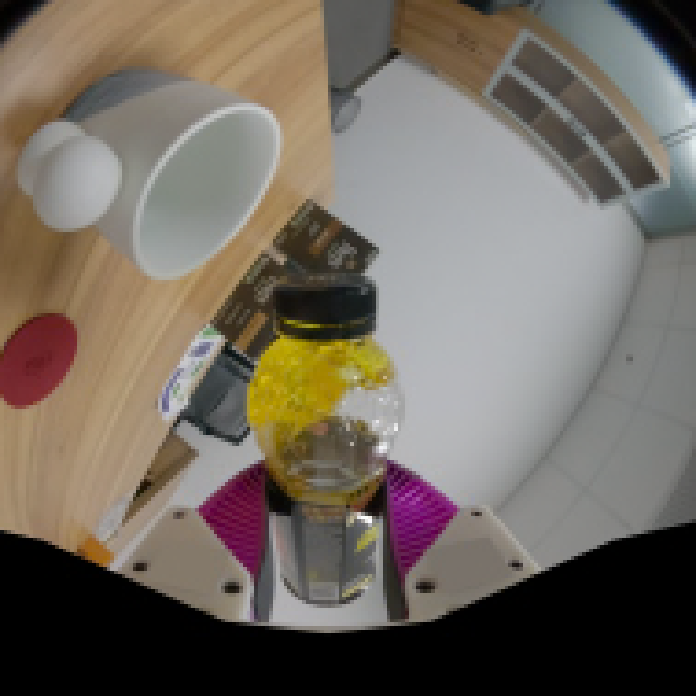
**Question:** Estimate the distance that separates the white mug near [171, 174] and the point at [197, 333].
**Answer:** 0.36 m

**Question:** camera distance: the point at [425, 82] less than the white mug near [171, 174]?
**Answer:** No

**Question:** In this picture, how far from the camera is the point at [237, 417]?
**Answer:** 1.31 m

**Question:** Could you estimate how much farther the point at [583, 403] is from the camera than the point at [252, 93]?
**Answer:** 1.67 m

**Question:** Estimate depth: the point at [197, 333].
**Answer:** 0.46 m

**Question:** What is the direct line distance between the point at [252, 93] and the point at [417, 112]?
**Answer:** 2.00 m

